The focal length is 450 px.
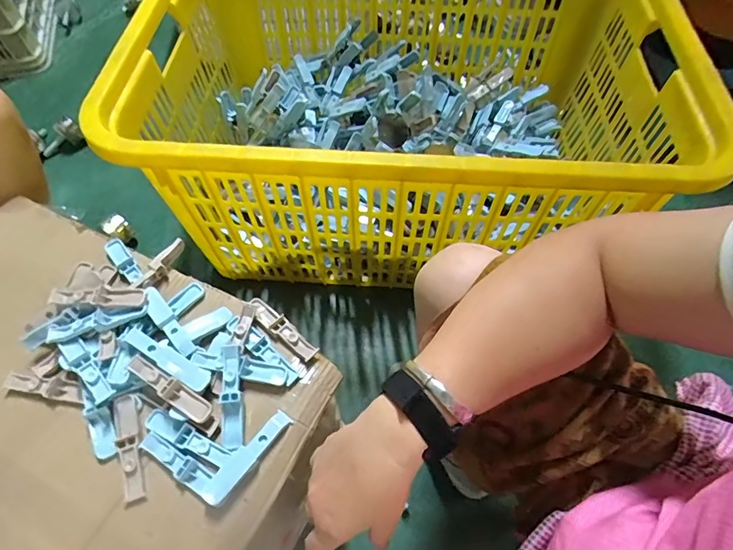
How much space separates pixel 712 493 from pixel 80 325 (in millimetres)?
550

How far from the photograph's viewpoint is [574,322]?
0.297 meters

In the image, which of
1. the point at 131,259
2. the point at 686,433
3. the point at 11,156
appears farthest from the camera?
the point at 11,156

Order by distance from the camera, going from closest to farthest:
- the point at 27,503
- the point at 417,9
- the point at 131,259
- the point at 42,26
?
the point at 27,503 → the point at 131,259 → the point at 417,9 → the point at 42,26

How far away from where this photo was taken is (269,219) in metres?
0.687

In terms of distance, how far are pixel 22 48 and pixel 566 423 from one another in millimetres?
1674

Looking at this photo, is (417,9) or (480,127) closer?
(480,127)

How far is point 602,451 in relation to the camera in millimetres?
358

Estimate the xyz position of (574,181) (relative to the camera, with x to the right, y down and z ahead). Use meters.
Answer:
(0.238, -0.107, 0.510)

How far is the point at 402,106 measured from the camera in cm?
77.6

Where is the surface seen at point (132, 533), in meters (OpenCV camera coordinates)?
(-0.210, 0.232, 0.401)

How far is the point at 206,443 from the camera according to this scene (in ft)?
1.415

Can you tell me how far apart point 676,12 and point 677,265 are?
81.6 centimetres

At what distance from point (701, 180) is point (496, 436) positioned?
377 mm

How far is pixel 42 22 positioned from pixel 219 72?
0.916m

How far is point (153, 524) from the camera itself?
40.5 centimetres

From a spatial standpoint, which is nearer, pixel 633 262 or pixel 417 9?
pixel 633 262

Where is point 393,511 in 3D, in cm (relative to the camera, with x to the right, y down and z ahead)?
(1.9, 16.4, 31.1)

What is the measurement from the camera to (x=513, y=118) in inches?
40.09

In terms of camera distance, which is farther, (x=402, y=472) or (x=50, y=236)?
(x=50, y=236)

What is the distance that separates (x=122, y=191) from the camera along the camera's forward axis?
105.5cm

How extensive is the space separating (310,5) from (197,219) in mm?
605

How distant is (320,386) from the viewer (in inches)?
18.39
